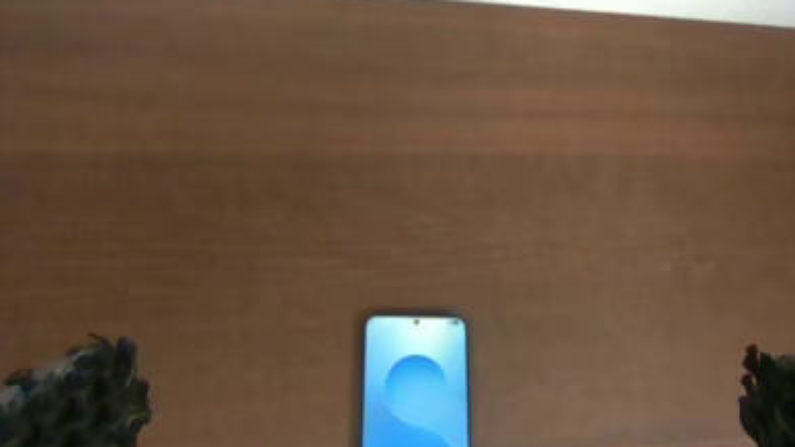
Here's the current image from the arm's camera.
Where is the phone located at 412,376 left-right relative to the gripper fingers, and how far (cm)?
3.1 to the left
Ignoring left-right and up-down, how far ahead of the fingers along the tool axis is the phone located at 412,376 (cm)? Leave out the unit.
27.5
